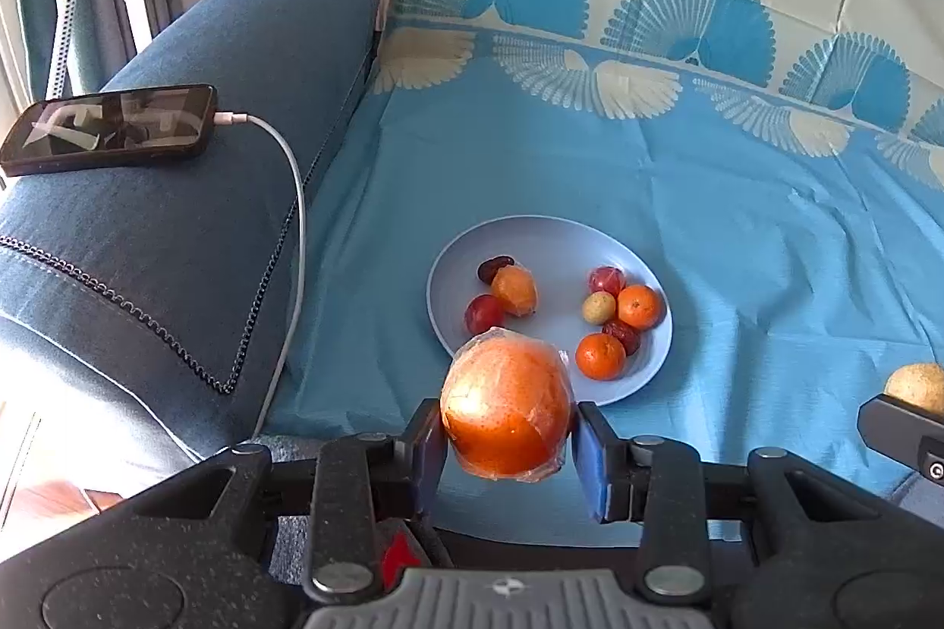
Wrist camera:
[request] Cropping slivers off the image's upper edge, which object is lost sooner, the largest orange located at (x=505, y=398) or the dark phone?
[reply] The dark phone.
[request] If a flashlight at the orange fruit located at (x=598, y=353) were aimed straight at the dark phone, which way across the photo would its beam point, right or left?
[reply] Left.
[request] Which direction should the dark phone be nudged, left or right, to bring it sideways toward the orange fruit located at (x=598, y=353) in the picture?
[reply] Right.
[request] With image rows numbered from the top starting at zero, is the row number of the largest orange located at (x=505, y=398) larger than that of the dark phone?
[reply] Yes.
